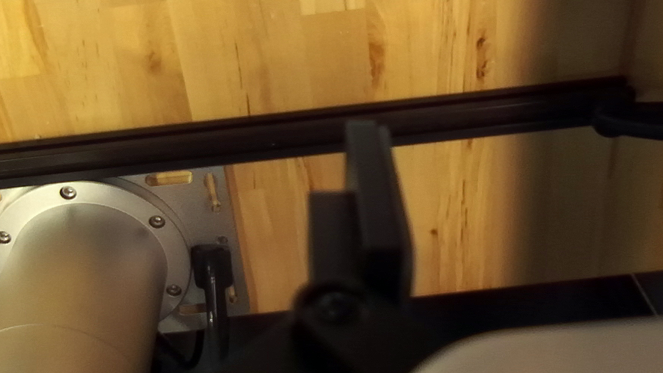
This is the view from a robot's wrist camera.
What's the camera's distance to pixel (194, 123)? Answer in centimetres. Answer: 46 cm
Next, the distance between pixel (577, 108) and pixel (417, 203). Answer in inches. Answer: 4 in
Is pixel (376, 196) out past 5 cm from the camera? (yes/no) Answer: Yes
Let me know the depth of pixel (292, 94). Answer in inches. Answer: 18 in
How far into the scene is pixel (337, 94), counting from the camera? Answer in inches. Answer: 18 in
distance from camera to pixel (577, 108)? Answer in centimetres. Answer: 46 cm
